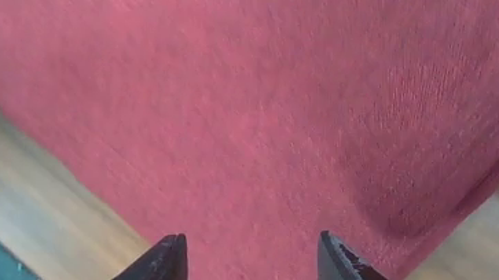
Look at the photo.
Euclidean distance to the cloth seen at 274,43 from fingertips: 0.070 metres
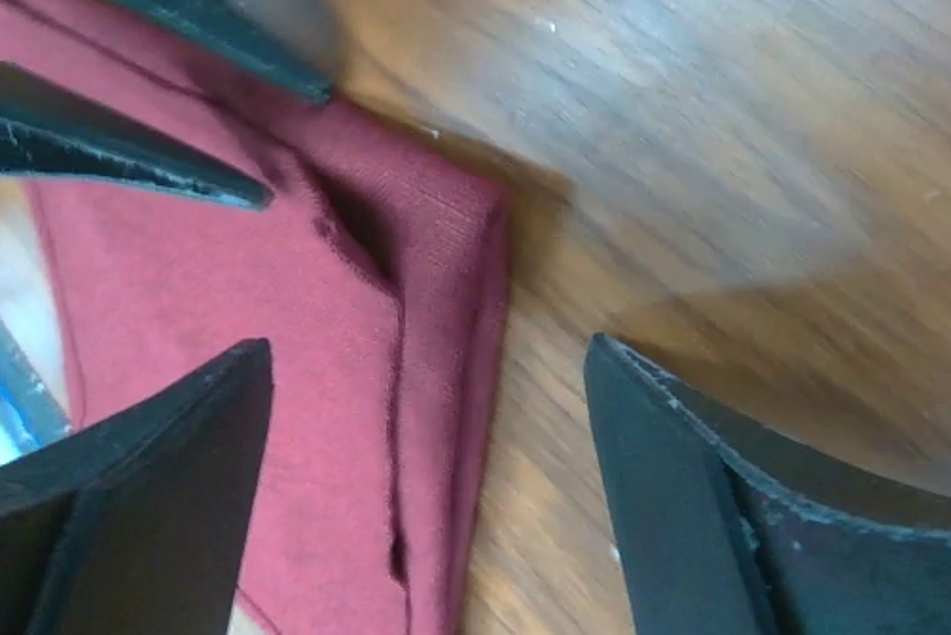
Euclidean distance to the cloth seen at 368,272 from fingertips: 0.035 metres
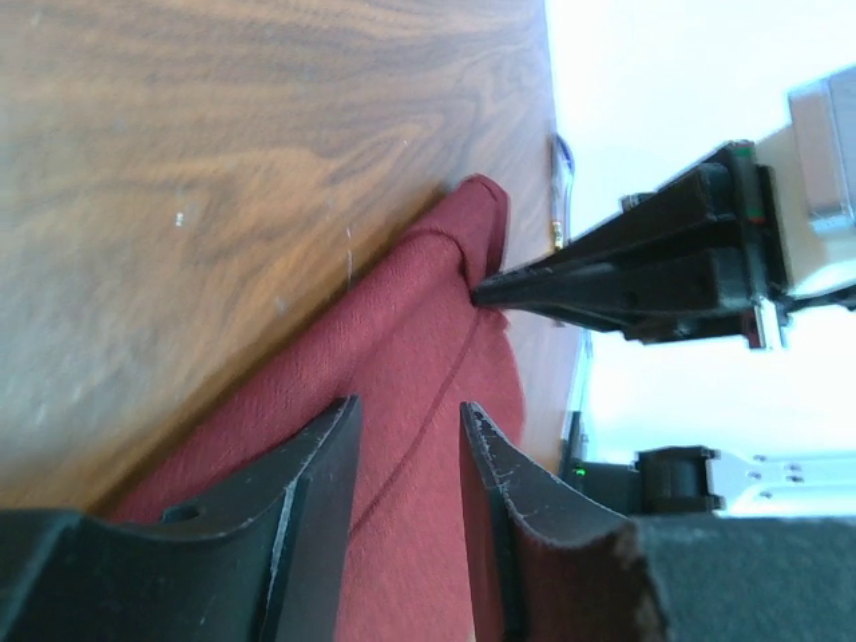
Euclidean distance to the cloth seen at 405,344 from fingertips: 0.051 metres
